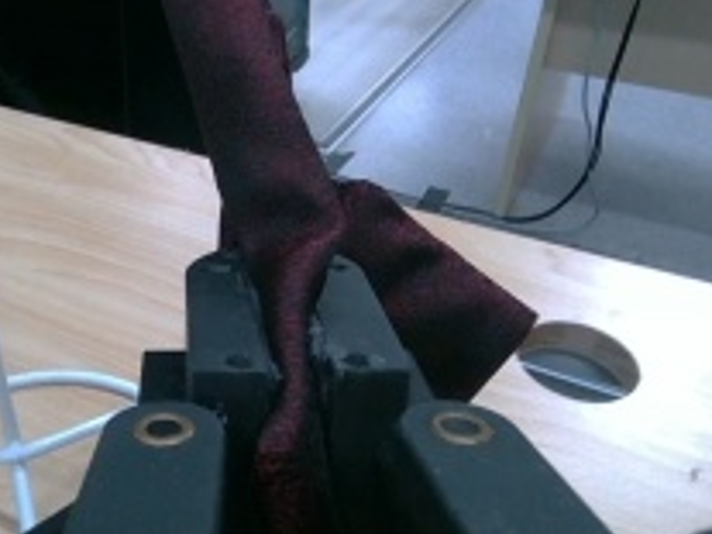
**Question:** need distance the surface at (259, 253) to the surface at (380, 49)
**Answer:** 236.8 cm

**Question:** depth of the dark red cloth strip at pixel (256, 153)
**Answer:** 9.7 cm

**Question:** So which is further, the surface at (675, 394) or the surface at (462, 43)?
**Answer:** the surface at (462, 43)

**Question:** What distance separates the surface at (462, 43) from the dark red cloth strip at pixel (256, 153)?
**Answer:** 246.1 cm

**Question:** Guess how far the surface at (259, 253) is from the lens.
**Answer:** 9.7 cm

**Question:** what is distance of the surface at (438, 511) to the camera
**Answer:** 6.4 cm

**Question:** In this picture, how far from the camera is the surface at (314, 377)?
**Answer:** 8.5 cm

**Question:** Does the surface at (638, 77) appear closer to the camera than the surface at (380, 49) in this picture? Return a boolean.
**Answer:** true

